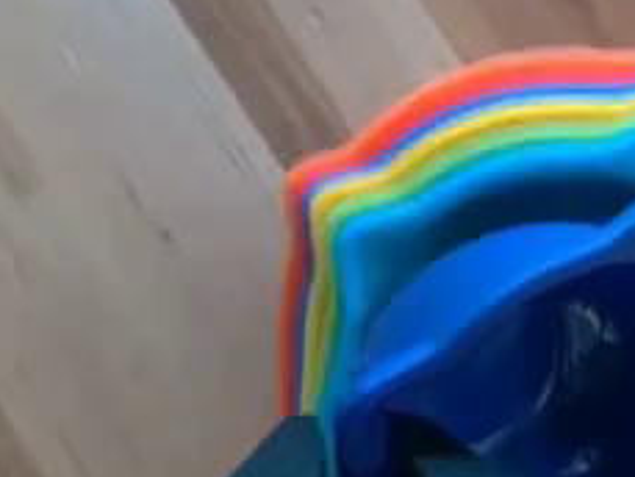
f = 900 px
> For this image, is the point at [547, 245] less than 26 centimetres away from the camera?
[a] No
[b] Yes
[b]
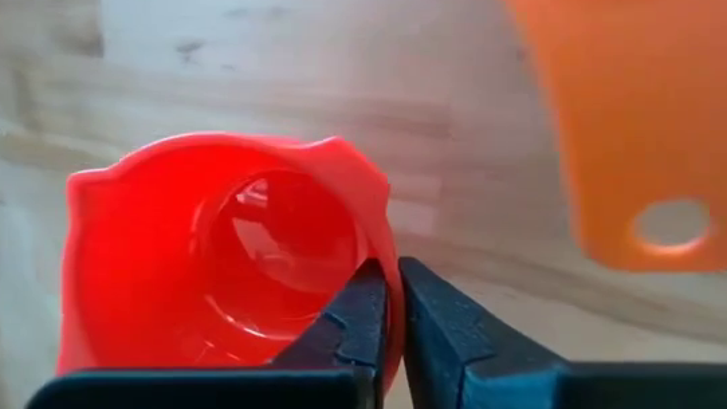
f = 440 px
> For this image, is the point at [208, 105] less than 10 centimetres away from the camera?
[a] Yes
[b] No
[b]
